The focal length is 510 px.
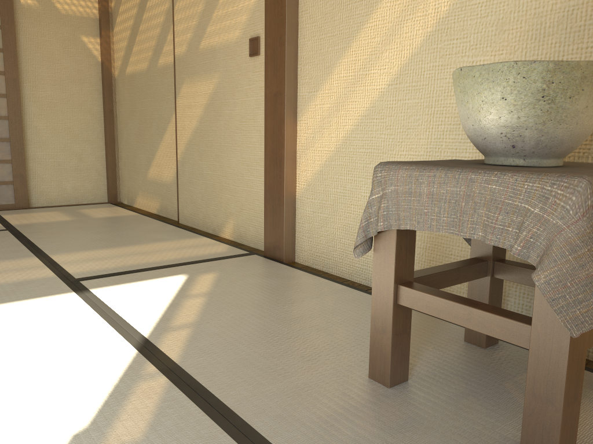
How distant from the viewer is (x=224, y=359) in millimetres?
1517

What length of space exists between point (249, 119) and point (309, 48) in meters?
0.65

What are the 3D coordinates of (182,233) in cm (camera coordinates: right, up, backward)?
(-76, -8, -343)

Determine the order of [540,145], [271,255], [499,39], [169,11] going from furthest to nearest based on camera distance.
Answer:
[169,11] → [271,255] → [499,39] → [540,145]

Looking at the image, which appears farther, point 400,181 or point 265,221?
point 265,221

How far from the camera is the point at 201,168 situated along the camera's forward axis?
3519mm

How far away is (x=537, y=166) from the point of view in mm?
1177

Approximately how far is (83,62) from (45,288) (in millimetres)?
3153

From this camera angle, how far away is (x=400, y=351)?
4.46 feet

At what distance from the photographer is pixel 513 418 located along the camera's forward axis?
122 centimetres

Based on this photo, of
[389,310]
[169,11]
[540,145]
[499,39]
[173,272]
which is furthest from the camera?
[169,11]

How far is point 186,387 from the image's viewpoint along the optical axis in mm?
1348

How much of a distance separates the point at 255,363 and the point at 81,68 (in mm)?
4085

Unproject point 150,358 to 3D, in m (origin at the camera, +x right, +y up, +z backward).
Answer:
(-0.43, -0.40, -1.52)

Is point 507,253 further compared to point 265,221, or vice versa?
point 265,221

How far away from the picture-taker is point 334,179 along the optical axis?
243 cm

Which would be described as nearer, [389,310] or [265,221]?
[389,310]

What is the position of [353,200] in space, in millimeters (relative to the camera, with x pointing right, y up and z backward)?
(260, 99, -2341)

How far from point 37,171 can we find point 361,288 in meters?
3.53

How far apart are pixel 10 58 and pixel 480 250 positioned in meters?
4.18

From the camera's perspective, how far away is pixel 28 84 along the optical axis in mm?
4424

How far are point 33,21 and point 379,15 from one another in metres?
3.54

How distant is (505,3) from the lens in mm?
1682
